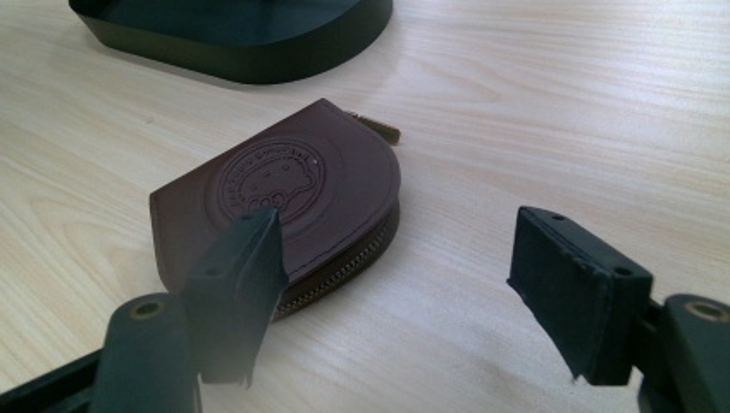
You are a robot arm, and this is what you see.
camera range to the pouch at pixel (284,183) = 6 inches
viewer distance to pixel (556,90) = 8 inches
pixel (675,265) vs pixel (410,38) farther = Pixel (410,38)
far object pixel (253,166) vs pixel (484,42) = Pixel (484,42)
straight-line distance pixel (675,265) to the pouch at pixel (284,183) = 6 inches
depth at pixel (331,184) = 6 inches
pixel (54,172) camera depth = 9 inches
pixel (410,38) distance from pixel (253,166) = 6 inches
